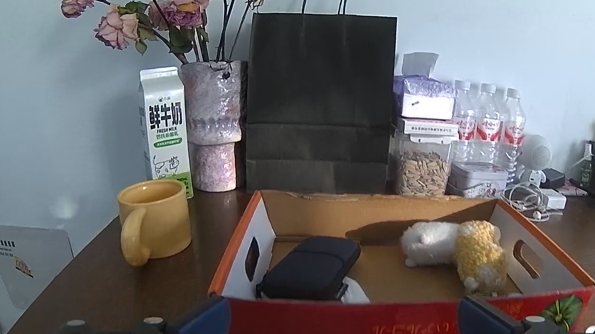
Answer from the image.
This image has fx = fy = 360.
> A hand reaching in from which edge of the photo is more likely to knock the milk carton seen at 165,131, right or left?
Left.
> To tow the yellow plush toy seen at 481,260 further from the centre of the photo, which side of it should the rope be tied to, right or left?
Right.
